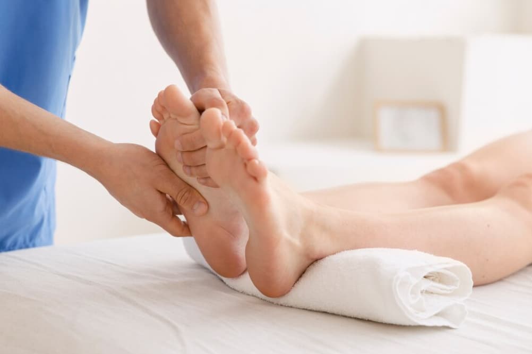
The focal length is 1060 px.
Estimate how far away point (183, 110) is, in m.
1.340
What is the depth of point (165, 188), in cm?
138.9
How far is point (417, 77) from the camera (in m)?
3.097
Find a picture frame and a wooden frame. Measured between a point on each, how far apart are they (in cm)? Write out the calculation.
Picture frame: pixel (410, 126), depth ≈ 307.4 cm
Wooden frame: pixel (406, 105), depth ≈ 311.1 cm
Gap in the image plane ≈ 6.3 cm
Depth gap = 311.1 - 307.4 = 3.7 cm
Distance = √(gap in the image plane² + depth gap²) = √(6.3² + 3.7²) = 7.3 cm
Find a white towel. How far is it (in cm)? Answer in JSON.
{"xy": [375, 286], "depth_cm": 130.1}
